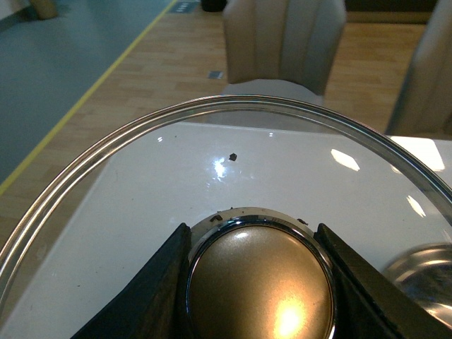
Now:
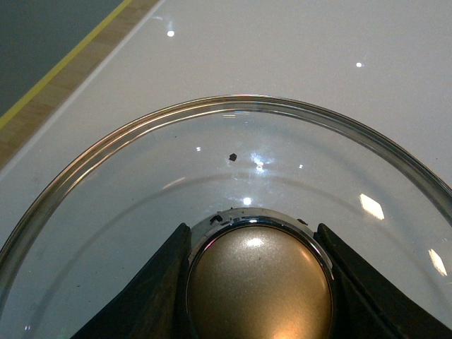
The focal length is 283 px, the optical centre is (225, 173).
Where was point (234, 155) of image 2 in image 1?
moved
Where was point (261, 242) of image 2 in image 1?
moved
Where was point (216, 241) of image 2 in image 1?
moved
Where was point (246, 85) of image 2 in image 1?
hidden
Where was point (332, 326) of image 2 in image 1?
on the gripper
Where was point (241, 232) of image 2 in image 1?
moved
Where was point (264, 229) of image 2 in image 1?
moved
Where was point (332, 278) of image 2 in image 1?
on the gripper
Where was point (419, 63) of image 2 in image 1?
hidden
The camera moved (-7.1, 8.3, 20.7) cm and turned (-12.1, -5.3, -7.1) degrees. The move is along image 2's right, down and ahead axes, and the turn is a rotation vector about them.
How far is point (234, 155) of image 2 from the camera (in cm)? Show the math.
Same point in image 1: it moved, so can't triangulate
Estimated depth ≈ 19.0 cm
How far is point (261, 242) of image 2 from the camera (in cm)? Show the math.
Same point in image 1: it moved, so can't triangulate
Estimated depth ≈ 8.0 cm
